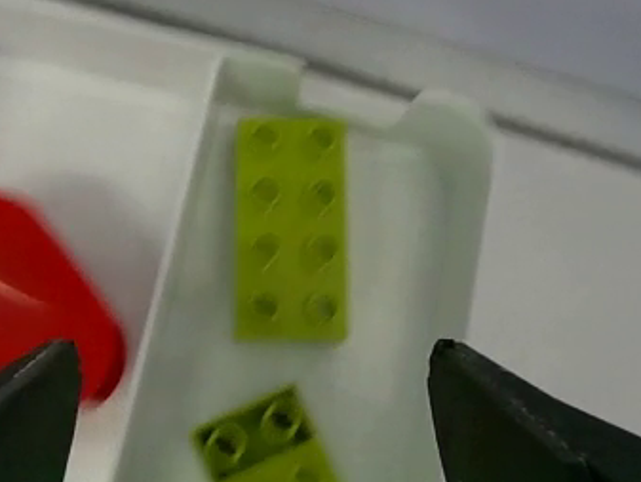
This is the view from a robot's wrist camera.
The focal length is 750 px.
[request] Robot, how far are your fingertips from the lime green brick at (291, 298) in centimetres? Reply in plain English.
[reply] About 5.4 centimeters.
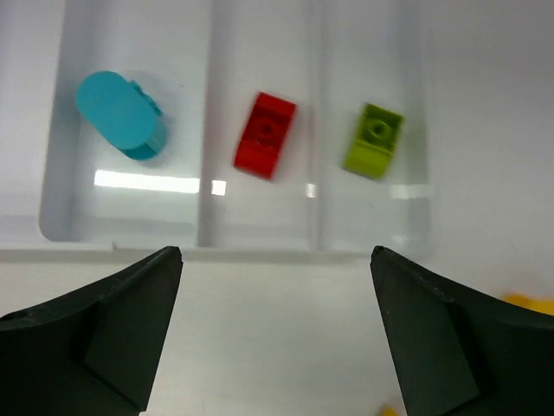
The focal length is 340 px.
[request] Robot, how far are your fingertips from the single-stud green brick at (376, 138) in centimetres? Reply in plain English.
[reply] About 14.4 centimeters.
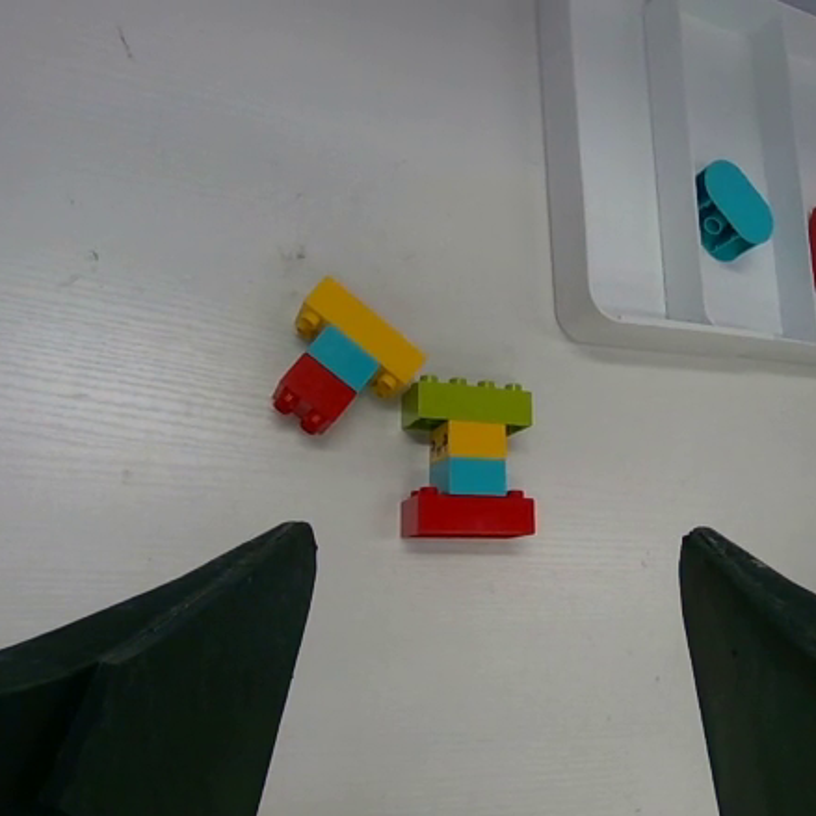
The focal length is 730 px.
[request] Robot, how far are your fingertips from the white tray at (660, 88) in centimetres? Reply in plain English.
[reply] About 45.0 centimeters.
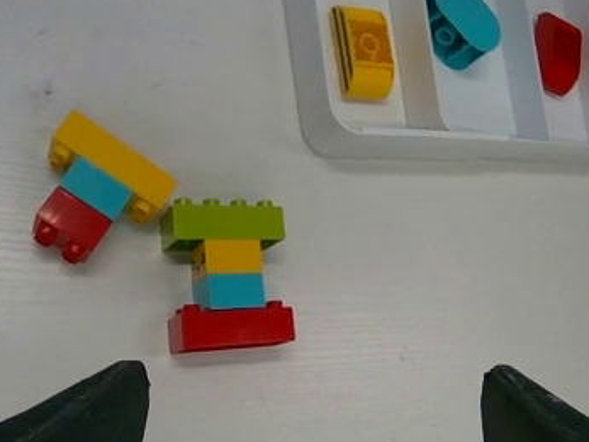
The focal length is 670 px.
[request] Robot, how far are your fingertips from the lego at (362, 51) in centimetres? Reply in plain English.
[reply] About 33.3 centimeters.
